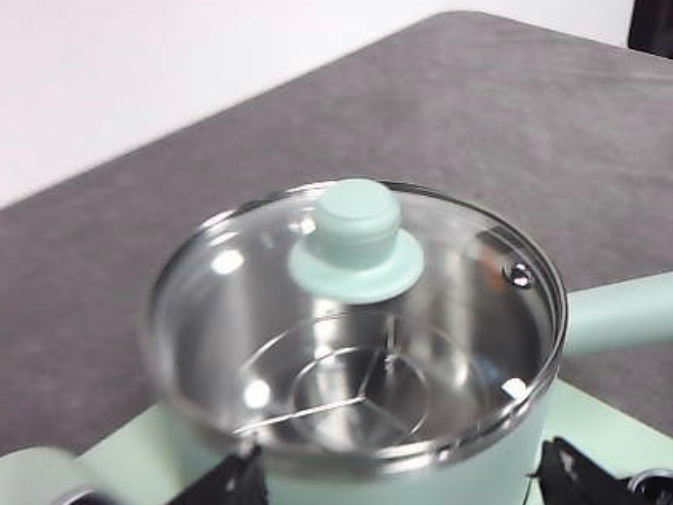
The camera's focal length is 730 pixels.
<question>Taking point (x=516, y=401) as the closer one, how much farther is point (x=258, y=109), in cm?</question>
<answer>The distance from the camera to point (x=258, y=109) exceeds that to point (x=516, y=401) by 50.5 cm.</answer>
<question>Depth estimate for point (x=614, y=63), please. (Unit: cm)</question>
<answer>The camera sees point (x=614, y=63) at a depth of 80.2 cm.</answer>
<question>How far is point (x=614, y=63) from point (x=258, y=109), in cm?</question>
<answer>The direct distance between point (x=614, y=63) and point (x=258, y=109) works out to 39.7 cm.</answer>
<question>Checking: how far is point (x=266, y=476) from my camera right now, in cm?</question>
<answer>Point (x=266, y=476) sits 22.8 cm from the camera.</answer>
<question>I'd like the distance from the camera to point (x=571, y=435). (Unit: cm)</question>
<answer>In camera coordinates, point (x=571, y=435) has a depth of 32.7 cm.</answer>
